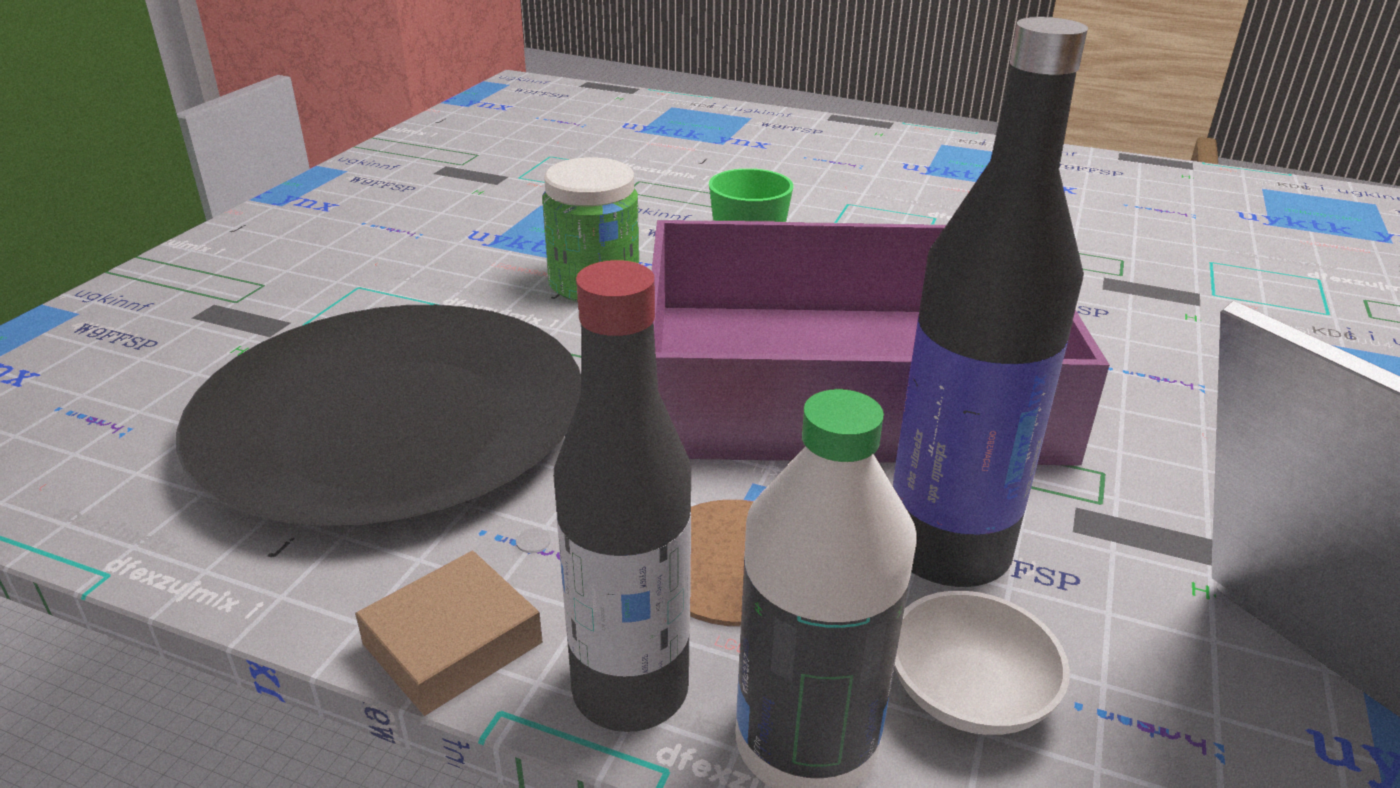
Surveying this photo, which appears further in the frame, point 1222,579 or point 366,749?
point 366,749

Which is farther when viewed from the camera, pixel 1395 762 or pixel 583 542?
pixel 1395 762

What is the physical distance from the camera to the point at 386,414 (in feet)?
2.309

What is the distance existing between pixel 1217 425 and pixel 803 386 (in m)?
0.243

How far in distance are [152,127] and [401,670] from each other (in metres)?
1.609

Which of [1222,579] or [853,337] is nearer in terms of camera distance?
[1222,579]

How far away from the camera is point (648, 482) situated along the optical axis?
1.356 ft

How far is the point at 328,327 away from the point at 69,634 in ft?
3.295

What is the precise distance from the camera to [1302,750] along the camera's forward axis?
0.486m

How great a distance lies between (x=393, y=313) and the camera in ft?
2.591

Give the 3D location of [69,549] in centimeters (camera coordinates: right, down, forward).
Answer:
(-37.0, 9.1, 59.1)

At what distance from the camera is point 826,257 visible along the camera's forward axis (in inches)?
32.03

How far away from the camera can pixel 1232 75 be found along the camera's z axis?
3.025m

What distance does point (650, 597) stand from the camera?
443 mm

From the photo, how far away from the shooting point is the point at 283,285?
87.1 cm

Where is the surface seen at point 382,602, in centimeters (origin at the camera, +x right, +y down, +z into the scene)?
(-16.6, 10.9, 52.5)

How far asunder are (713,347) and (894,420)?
185 mm
